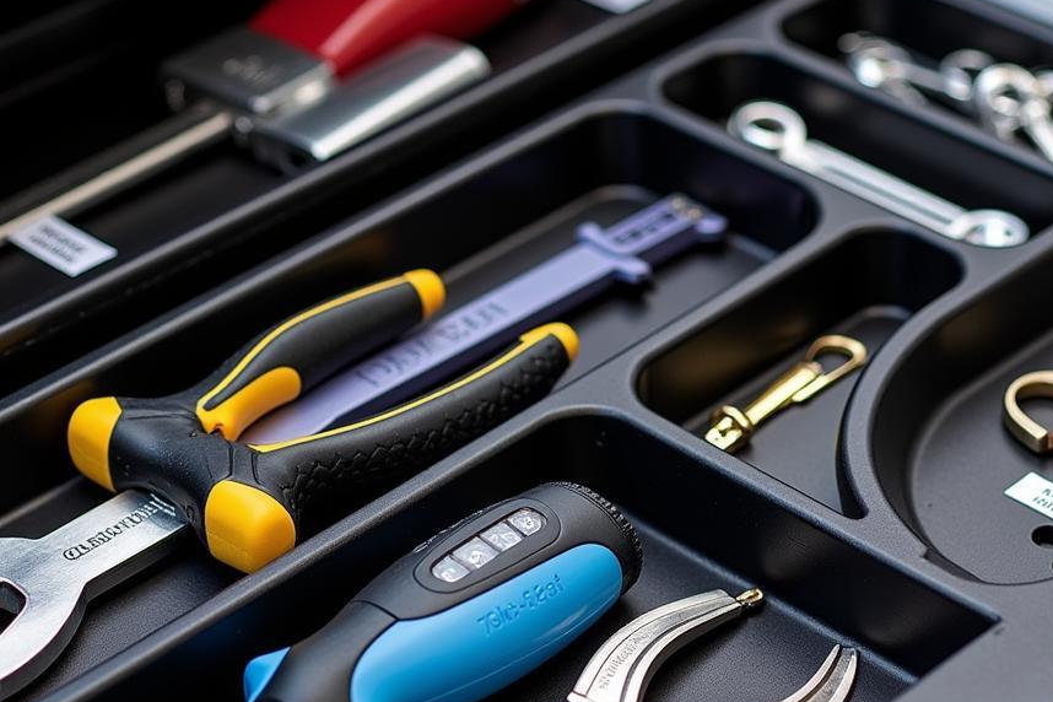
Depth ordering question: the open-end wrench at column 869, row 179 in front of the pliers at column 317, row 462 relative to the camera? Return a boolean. False
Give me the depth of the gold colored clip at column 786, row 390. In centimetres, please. 93.6
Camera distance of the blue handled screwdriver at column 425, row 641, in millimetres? 809
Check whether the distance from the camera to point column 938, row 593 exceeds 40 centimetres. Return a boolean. True
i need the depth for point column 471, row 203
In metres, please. 0.988
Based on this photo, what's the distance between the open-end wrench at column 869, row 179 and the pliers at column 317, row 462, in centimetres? 24.6
